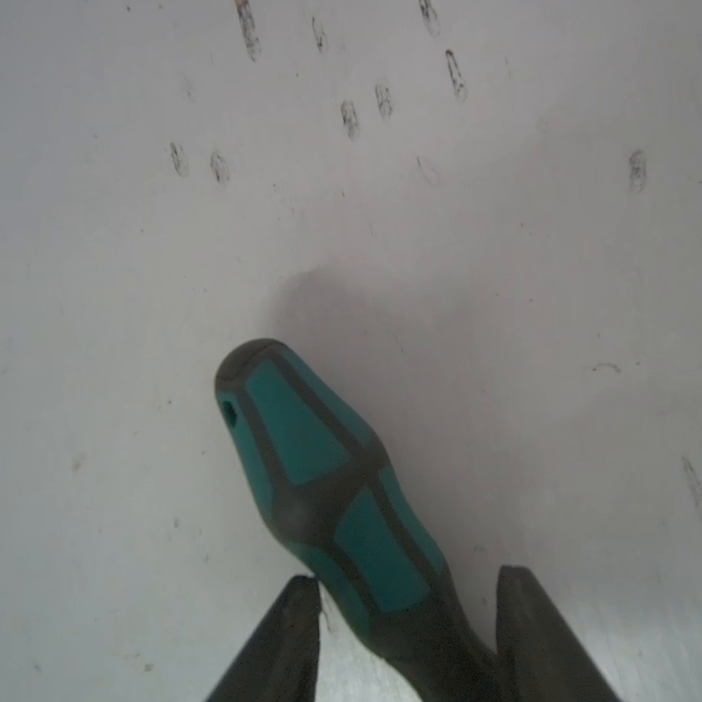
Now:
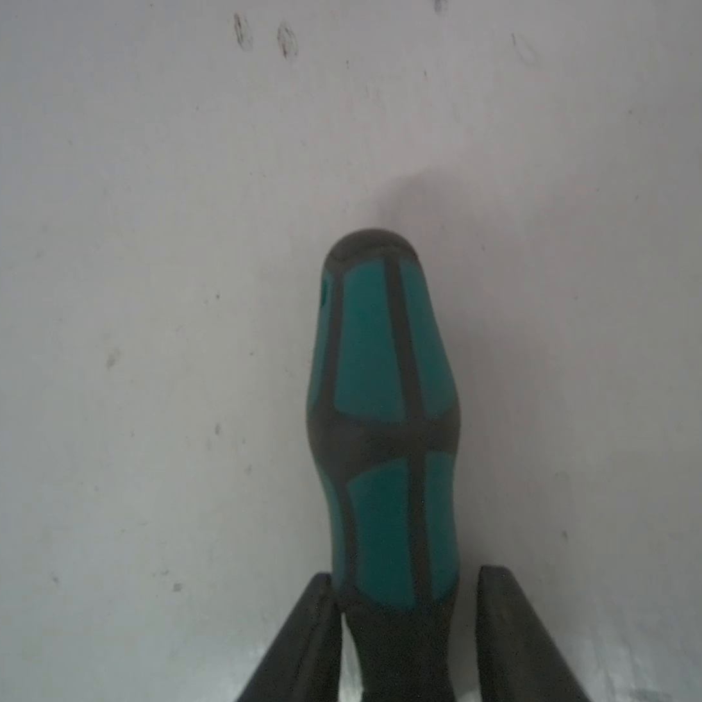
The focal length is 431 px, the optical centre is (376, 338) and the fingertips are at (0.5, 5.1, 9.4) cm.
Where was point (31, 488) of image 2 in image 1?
[9, 586]
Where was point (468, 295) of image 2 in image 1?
[395, 383]
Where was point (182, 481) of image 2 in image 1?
[147, 572]
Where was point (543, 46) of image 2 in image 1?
[443, 166]
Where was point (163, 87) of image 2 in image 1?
[110, 211]
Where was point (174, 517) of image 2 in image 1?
[142, 604]
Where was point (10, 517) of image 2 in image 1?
out of view
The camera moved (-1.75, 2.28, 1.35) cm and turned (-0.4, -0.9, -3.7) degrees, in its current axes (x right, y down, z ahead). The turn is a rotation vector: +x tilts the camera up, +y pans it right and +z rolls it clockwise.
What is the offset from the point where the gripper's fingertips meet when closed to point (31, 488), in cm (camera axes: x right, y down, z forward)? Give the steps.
In image 1: (9, 586)
Lens distortion: small, but non-square pixels can throw off triangulation
Estimated depth ~ 11.8 cm
Right of the camera ~ -9.5 cm
Down from the camera ~ 3.8 cm
Offset = (right, down, depth) - fingertips = (-9.5, 3.8, 11.8) - (0.5, 5.1, 9.4) = (-10.0, -1.3, 2.4) cm
Between the fingers? no
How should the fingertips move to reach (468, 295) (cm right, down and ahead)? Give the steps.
In image 1: (395, 383)
Lens distortion: small
With the camera's turn undone = (395, 383) rotated by (0.4, 0.9, 3.7) degrees = (399, 381)
Shift in y = 381 - 295 = 86 px
Pixels from centre = 381 - 338 = 43 px
Depth = (focal length * move down - pixels from centre * move ahead) / shift = (431 * 2.28 - 43 * 1.35) / 86 = (982.68 - 58.05) / 86 = 924.63 / 86 = 10.8 cm
Right of the camera = (x - centre x) * depth / focal length = (468 - 376) * 10.8 / 431 = 2.3 cm
Down from the camera = (y - centre y) * depth / focal length = (295 - 338) * 10.8 / 431 = -1.1 cm
Offset = (right, down, depth) - fingertips = (2.3, -1.1, 10.8) - (0.5, 5.1, 9.4) = (1.8, -6.2, 1.4) cm
Between the fingers? no
